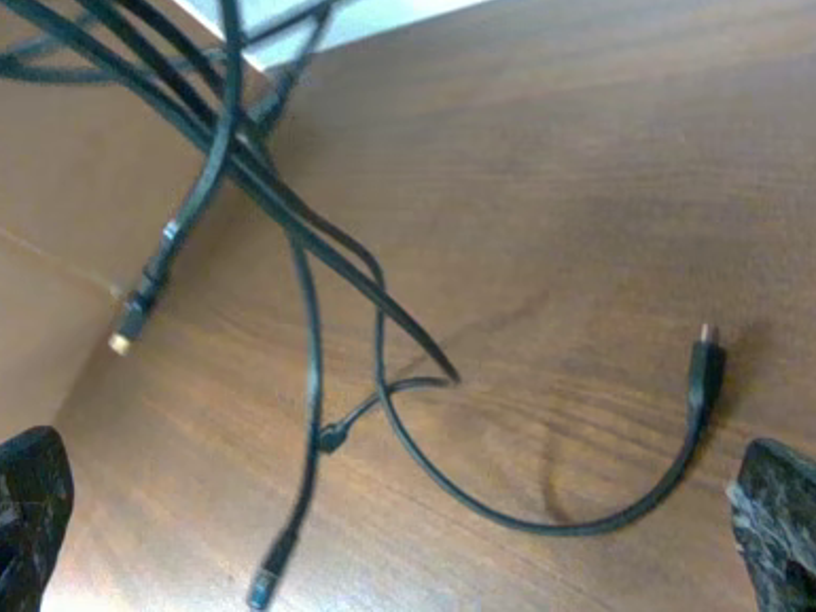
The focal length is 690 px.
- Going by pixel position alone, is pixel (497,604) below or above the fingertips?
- In the picture, pixel (497,604) is below the fingertips.
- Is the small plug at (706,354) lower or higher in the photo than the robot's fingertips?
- In the photo, the small plug at (706,354) appears higher than the robot's fingertips.
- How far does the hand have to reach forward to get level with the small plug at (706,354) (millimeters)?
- 224 mm or so.
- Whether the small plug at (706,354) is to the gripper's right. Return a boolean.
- true
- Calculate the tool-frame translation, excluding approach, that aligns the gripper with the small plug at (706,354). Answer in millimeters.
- You'd move 153 mm to the right and 135 mm down.
